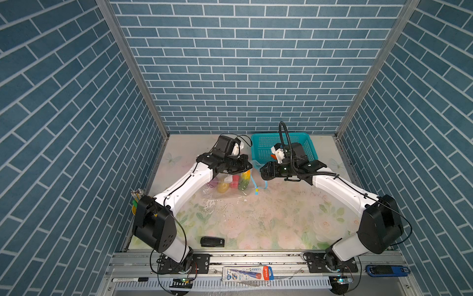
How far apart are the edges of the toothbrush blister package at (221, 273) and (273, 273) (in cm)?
21.0
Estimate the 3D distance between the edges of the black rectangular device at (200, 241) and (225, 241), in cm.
10.4
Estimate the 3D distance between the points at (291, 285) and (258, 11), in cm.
109.9
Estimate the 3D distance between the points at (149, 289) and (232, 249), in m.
0.344
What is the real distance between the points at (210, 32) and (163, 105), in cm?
50.8
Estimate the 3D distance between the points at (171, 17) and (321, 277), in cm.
122.6
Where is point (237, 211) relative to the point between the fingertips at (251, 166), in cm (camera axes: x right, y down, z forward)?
-6.7, 22.9, 7.9
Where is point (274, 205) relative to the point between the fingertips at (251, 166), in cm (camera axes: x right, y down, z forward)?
11.8, 20.6, 10.8
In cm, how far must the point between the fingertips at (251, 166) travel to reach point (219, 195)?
26.2
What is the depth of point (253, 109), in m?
1.106
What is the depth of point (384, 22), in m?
0.770
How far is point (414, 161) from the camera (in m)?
0.709
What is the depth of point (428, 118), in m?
0.663
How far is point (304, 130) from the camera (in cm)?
125.4
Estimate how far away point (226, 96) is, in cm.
104.5
